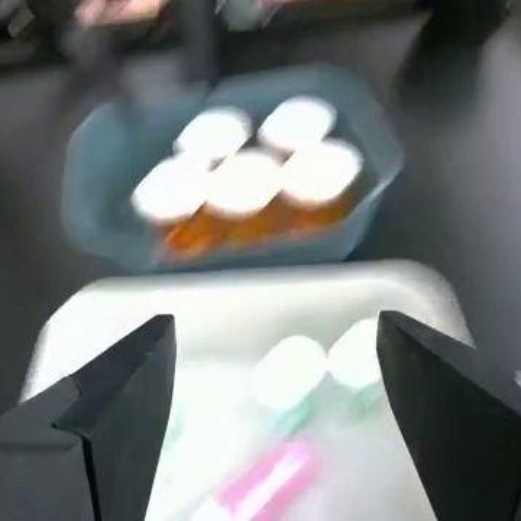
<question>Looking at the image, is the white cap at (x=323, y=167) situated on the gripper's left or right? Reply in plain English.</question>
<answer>Relative to the end effector, the white cap at (x=323, y=167) falls on the right.</answer>
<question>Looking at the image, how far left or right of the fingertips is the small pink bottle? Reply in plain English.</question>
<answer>Compared with the fingertips, the small pink bottle sits off to the side by 4 millimetres to the left.</answer>
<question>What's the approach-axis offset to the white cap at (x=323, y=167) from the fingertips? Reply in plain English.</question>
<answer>Along where the gripper points, the separation between its tips and the white cap at (x=323, y=167) is 220 millimetres.</answer>
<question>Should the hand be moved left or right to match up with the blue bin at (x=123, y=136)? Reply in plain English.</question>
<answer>In this image, the blue bin sits on the gripper's left.</answer>
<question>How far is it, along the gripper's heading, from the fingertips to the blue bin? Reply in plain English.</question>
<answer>Ignoring sideways offset, the blue bin is ahead of the fingertips along the gripper's pointing direction by 282 millimetres.</answer>
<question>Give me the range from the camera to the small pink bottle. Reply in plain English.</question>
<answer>The small pink bottle has a depth from the camera of 231 millimetres.</answer>
